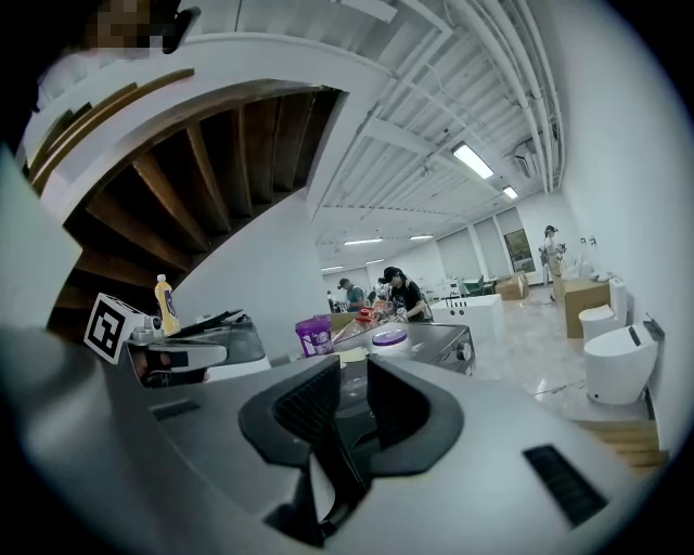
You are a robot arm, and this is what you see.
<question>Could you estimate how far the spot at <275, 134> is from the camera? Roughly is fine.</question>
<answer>0.9 metres</answer>
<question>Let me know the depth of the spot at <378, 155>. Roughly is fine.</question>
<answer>1.8 metres</answer>
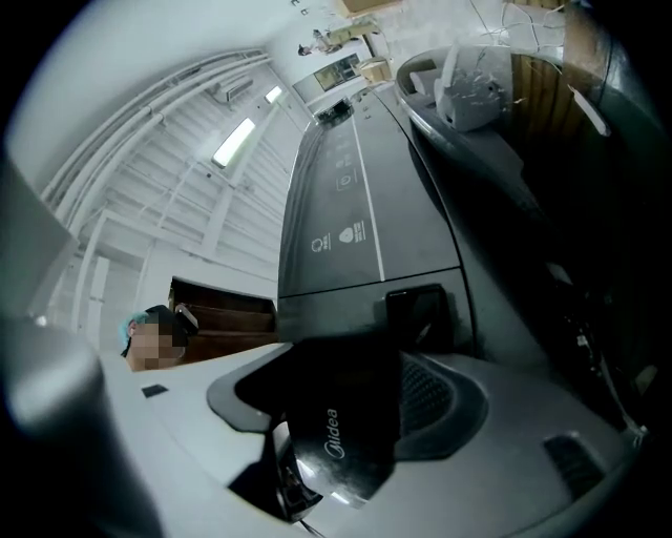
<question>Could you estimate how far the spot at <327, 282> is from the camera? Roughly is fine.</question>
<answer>0.1 metres</answer>
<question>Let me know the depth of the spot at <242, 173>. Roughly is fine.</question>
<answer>1.8 metres</answer>
